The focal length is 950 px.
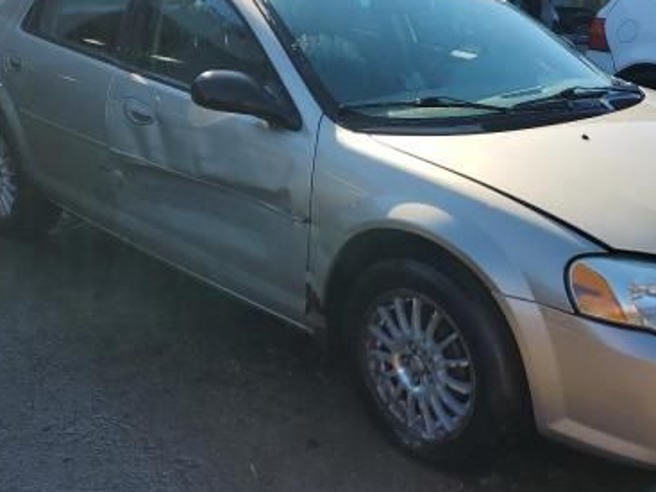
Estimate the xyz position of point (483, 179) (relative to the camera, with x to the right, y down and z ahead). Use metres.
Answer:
(0.46, -0.19, 2.77)

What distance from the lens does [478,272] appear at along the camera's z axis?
269 cm

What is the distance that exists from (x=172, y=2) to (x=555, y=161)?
182 centimetres

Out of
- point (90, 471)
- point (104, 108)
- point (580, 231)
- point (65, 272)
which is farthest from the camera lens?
point (65, 272)

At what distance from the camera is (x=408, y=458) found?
3103 millimetres

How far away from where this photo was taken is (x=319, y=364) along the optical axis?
3794mm

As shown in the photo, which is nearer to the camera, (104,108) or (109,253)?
(104,108)

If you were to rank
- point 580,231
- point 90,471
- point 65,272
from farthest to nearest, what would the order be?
point 65,272, point 90,471, point 580,231

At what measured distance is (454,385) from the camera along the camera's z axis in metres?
2.89

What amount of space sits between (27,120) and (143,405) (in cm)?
177

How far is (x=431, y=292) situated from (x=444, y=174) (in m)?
0.36

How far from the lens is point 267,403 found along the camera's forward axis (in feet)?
11.5

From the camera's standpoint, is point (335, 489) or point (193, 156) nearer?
point (335, 489)

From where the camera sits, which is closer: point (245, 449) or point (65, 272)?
point (245, 449)

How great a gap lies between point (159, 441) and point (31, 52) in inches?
86.8

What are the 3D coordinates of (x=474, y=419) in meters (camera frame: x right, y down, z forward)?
(0.43, 0.51, 2.81)

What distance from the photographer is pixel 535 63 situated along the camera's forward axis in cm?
373

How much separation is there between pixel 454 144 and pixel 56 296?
2.30 m

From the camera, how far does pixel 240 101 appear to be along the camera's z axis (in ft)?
10.5

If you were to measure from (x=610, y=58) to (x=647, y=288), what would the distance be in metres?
4.53

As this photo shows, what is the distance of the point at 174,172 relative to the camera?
146 inches

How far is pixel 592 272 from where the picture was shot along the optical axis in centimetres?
251

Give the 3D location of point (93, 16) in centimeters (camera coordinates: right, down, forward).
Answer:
(-105, -103, 429)
